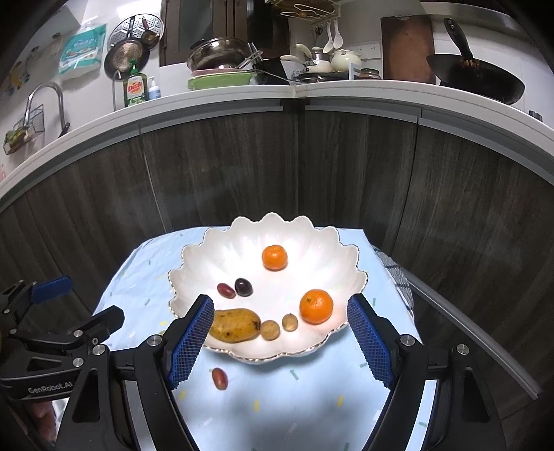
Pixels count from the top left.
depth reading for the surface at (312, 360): 9.3 inches.
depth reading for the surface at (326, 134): 19.5 inches.
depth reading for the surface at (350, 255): 12.4 inches.
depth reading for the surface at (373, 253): 15.4 inches.
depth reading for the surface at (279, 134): 22.5 inches.
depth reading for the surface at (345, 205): 20.9 inches.
